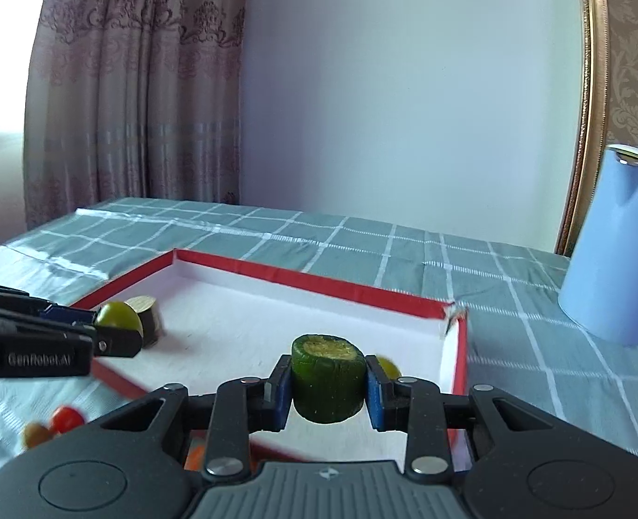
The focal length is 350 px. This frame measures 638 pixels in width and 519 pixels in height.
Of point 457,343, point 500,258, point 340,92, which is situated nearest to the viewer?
point 457,343

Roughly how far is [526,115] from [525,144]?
88 millimetres

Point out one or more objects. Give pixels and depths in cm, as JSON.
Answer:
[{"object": "red cherry tomato", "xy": [66, 419], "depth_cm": 16.7}, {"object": "green cucumber chunk", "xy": [328, 378], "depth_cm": 11.8}]

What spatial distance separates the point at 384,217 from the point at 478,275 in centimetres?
74.0

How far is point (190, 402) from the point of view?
86 mm

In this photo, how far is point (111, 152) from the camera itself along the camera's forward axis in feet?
2.918

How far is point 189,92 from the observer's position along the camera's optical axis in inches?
45.32

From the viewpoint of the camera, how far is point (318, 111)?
1178mm

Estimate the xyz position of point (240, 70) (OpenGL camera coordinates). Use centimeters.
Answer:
(-32.6, 78.8, -127.2)

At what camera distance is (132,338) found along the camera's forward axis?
189 mm

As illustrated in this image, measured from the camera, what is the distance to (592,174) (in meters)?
0.686

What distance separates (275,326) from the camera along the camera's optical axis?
0.317 metres

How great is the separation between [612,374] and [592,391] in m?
0.057

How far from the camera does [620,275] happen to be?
11.56 inches

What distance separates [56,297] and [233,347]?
0.826 ft

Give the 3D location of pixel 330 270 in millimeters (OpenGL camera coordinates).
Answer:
(14, -14, -444)

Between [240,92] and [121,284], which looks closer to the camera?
[121,284]
